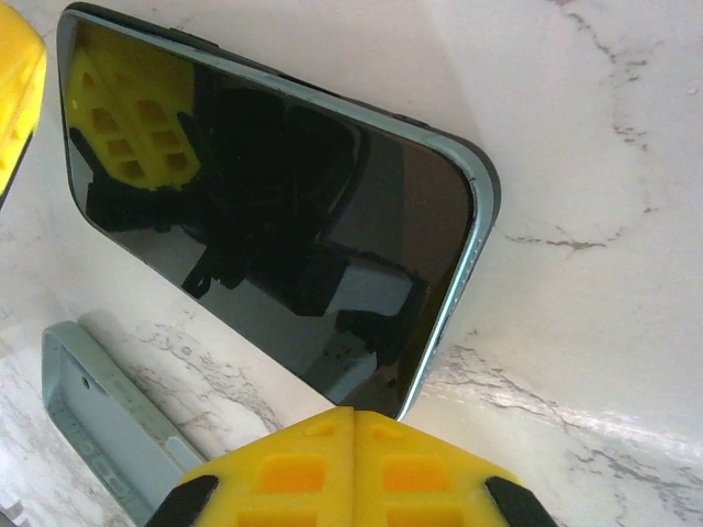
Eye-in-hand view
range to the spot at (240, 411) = 161 millimeters
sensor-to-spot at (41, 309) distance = 229 millimeters
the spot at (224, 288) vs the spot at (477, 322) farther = the spot at (224, 288)
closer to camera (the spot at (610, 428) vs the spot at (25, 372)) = the spot at (610, 428)
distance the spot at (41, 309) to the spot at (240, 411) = 145 millimeters
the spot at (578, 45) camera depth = 79 millimeters
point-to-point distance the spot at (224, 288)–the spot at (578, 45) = 106 millimeters
